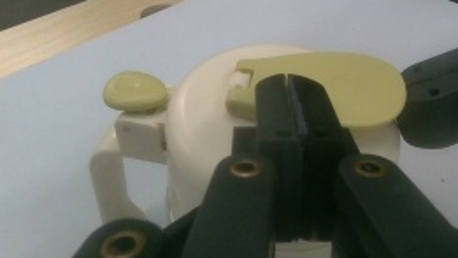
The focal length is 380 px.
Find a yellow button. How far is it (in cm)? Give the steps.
Pixel: (135, 95)
Edge pixels: (104, 93), (167, 93)
Size in pixels = 167 − 104 = 63 px
Actual size ≈ 2.1 cm
Distance from the camera = focal length × actual size / size in pixels = 380 × 2.1 / 63 = 12.7 cm
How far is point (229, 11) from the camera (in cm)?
40.0
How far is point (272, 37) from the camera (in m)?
0.370
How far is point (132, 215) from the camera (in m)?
0.194
